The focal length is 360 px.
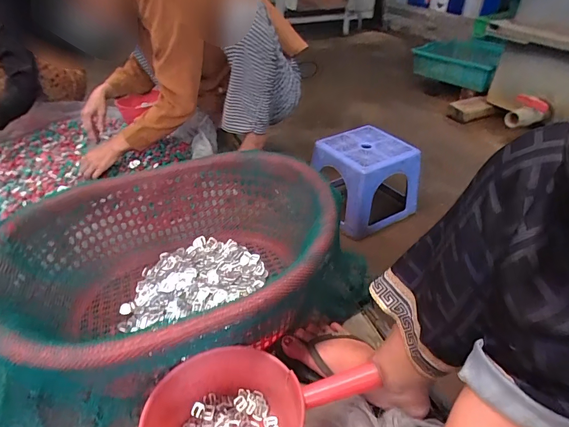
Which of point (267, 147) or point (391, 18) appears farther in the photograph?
point (391, 18)

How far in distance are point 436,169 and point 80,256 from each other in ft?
4.16

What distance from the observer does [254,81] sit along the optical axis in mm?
871

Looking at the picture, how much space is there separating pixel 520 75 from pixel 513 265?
142.2cm

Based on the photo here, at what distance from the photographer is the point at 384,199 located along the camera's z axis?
1.15 meters

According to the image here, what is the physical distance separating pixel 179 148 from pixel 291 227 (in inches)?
18.53

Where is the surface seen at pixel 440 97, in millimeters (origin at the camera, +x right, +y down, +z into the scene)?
(701, -524, 1637)

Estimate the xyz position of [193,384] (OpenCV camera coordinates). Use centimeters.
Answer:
(-13.1, 24.3, 51.0)

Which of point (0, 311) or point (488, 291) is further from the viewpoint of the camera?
point (0, 311)

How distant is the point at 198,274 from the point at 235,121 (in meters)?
0.45

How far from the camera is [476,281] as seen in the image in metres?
0.31

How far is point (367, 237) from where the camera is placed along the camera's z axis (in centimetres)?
103.4

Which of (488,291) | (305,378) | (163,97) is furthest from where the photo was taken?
(163,97)

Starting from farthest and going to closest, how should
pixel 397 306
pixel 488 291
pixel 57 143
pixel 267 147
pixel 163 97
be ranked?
pixel 267 147
pixel 57 143
pixel 163 97
pixel 397 306
pixel 488 291

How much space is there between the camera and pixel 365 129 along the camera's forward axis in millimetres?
1092

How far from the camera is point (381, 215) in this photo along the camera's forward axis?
119.7cm

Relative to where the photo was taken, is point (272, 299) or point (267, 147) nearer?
point (272, 299)

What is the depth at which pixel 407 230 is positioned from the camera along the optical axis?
1059 millimetres

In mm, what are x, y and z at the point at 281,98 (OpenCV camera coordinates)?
(-11, -322, 1012)

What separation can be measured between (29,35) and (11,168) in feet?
1.55

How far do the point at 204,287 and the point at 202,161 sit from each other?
251 mm

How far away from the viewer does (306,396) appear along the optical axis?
1.476 ft

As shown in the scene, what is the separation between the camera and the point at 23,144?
3.728 feet
